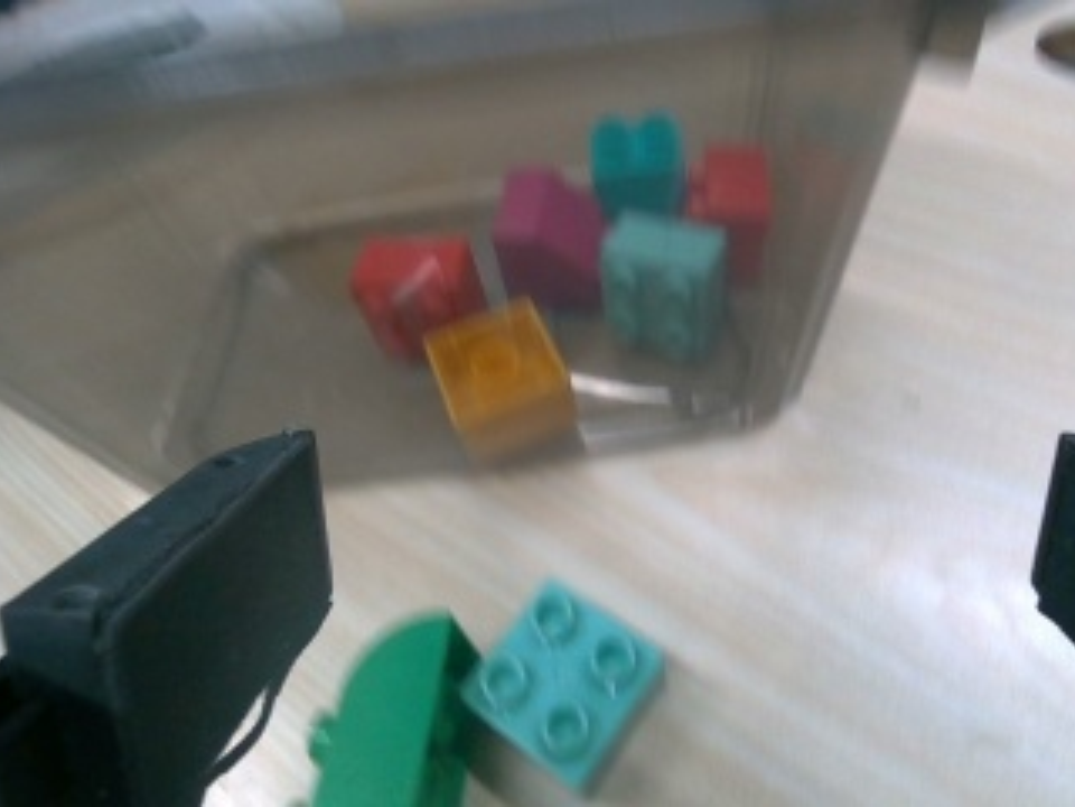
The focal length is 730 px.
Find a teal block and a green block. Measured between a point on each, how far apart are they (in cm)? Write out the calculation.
Teal block: at (559, 690), depth ≈ 14.9 cm
Green block: at (384, 748), depth ≈ 13.4 cm
Offset in the image plane ≈ 3.2 cm
Depth offset = 14.9 − 13.4 = 1.5 cm
Distance = √(offset in the image plane² + depth offset²) = √(3.2² + 1.5²) = 3.5 cm
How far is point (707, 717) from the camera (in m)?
0.162
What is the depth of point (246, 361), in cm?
15.1
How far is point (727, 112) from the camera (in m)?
0.113
